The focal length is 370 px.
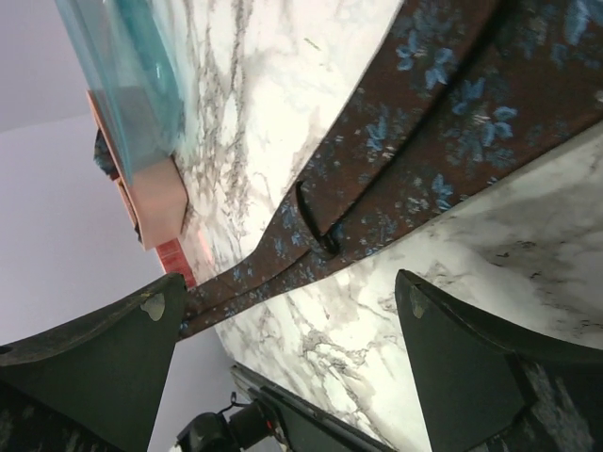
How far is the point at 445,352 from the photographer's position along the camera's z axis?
9.6cm

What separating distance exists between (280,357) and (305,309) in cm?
16.5

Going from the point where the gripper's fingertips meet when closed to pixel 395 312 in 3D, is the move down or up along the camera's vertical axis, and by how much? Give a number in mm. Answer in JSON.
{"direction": "down", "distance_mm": 27}

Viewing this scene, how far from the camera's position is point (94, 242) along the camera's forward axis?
2.909ft

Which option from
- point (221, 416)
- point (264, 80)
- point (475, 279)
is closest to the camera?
point (475, 279)

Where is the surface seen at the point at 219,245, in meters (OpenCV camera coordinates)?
(-0.123, 0.025, 0.535)

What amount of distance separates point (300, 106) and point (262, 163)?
85 millimetres

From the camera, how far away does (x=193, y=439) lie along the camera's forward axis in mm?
600

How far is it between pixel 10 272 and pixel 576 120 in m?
1.029

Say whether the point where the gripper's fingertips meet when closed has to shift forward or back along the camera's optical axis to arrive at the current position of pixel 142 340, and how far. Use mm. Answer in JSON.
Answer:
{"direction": "back", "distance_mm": 42}

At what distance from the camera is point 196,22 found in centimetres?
30.8

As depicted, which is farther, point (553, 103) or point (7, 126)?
point (7, 126)

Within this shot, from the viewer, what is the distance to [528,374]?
60mm

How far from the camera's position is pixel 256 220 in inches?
13.88

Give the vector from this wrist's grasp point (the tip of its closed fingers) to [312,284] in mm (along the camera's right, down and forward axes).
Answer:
(13, 25, 144)

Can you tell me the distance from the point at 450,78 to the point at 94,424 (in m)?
0.135

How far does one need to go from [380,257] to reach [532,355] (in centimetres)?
13.8

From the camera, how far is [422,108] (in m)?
0.129

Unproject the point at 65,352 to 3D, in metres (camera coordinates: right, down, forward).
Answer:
(-0.048, 0.025, 0.073)

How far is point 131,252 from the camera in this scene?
35.87 inches

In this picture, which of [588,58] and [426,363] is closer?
[588,58]

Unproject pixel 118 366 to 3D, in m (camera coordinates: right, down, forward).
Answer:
(-0.047, 0.035, 0.093)

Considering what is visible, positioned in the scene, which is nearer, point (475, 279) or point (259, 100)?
point (475, 279)

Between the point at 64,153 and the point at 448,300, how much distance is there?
3.404ft

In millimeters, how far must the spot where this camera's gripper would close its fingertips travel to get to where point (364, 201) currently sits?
59

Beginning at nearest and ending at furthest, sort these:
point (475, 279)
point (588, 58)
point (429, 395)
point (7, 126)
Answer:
point (588, 58) → point (429, 395) → point (475, 279) → point (7, 126)

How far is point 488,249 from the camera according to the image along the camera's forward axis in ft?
0.452
